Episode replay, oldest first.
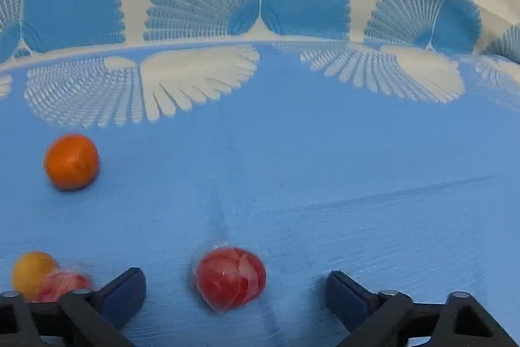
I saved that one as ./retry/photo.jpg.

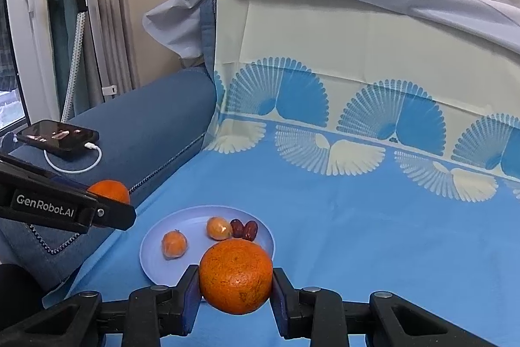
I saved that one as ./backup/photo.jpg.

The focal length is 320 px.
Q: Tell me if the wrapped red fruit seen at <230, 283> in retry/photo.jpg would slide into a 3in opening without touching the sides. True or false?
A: True.
